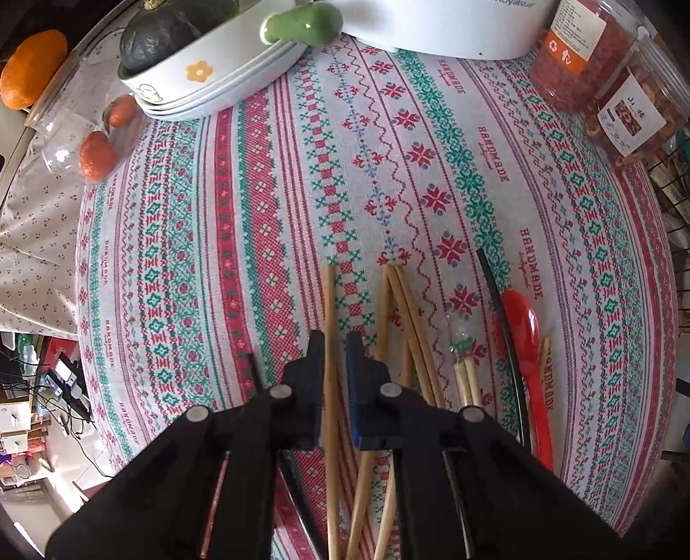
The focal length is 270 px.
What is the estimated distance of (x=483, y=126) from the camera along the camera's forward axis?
5.42 inches

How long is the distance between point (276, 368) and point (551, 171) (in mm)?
211

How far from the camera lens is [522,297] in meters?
0.120

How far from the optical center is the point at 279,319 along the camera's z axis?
0.142 metres

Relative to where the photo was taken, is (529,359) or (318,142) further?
(318,142)

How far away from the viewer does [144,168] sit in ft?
0.561

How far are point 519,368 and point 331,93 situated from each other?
8.11 inches

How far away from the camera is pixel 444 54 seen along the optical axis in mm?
132

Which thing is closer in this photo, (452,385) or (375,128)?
(452,385)

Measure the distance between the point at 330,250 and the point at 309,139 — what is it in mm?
74

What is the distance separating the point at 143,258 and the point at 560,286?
280 millimetres

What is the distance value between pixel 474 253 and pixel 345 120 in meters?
0.112

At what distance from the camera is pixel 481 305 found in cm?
12.9

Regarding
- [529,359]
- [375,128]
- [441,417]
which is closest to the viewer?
[441,417]

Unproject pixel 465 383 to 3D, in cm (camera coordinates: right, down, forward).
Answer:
(5.9, 5.1, 11.6)

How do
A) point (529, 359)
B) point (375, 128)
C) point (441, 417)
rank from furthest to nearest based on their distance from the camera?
point (375, 128), point (529, 359), point (441, 417)

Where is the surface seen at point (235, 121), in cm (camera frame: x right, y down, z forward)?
(-7.9, -11.5, 16.1)

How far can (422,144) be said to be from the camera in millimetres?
141

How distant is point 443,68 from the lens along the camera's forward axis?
0.144 meters

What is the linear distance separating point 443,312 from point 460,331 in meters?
0.014

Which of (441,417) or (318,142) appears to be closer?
(441,417)

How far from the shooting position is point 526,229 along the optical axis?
5.04 inches

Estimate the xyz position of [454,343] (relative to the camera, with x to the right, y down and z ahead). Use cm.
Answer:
(5.7, 3.3, 12.9)
